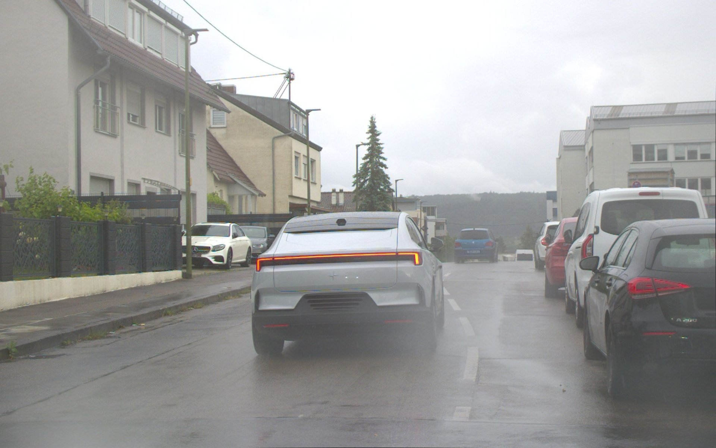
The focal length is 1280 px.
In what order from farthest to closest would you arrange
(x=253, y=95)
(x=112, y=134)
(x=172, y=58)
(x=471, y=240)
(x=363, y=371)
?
(x=253, y=95), (x=471, y=240), (x=172, y=58), (x=112, y=134), (x=363, y=371)

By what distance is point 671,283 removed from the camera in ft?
31.7

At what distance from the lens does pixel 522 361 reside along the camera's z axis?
1309 centimetres

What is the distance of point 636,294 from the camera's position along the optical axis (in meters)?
9.75

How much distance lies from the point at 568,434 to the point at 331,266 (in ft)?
14.4

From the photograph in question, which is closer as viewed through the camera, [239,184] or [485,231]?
[485,231]

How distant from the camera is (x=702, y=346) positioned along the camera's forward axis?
9.48 meters

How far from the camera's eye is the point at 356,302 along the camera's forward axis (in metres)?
12.6

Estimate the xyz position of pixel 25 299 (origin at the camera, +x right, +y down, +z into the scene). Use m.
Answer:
(-5.42, 1.31, 21.01)

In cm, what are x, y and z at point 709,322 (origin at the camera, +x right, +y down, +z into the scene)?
(265, 76, 957)

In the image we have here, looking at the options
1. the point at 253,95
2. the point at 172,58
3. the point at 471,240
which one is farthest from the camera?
the point at 253,95

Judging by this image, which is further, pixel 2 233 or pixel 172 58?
pixel 172 58

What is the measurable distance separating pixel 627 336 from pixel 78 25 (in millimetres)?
27091

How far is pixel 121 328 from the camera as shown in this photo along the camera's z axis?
62.0 ft

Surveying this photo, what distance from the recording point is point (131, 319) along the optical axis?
764 inches

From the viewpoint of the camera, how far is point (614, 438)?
962 cm

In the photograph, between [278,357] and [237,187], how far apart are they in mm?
51380

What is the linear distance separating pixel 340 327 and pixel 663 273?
3.91 metres

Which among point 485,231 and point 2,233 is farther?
point 485,231

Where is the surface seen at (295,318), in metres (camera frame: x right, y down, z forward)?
(-0.59, 0.97, 12.67)

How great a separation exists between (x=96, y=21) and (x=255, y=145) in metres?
33.9

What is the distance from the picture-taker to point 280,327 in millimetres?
12729

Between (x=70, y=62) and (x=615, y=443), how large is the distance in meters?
27.2
